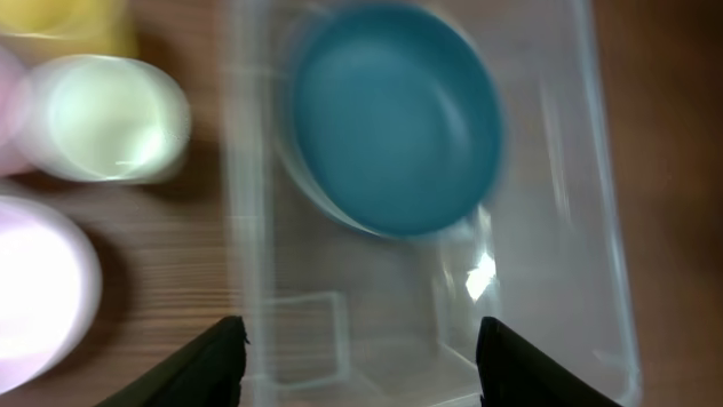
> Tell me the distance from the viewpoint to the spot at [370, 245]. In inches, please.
Somewhere near 14.0 in.
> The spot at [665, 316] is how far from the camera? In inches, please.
I'd say 18.8 in.
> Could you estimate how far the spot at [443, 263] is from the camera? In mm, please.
Maybe 379 mm.
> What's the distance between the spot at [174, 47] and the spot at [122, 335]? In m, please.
0.239 m or so.
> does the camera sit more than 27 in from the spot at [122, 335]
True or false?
False
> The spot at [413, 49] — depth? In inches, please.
Roughly 14.0 in from the viewpoint.
